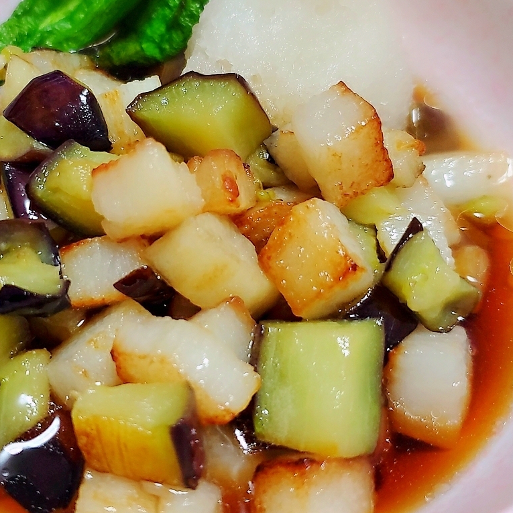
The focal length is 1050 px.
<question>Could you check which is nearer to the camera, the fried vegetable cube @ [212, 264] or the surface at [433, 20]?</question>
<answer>The fried vegetable cube @ [212, 264]</answer>
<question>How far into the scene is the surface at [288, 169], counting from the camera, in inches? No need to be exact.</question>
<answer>7in</answer>
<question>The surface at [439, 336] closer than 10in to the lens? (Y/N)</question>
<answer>Y</answer>
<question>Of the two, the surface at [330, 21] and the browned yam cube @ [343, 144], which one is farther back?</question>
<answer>The surface at [330, 21]</answer>
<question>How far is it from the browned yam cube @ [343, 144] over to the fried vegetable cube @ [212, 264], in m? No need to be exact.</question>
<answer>0.03m</answer>
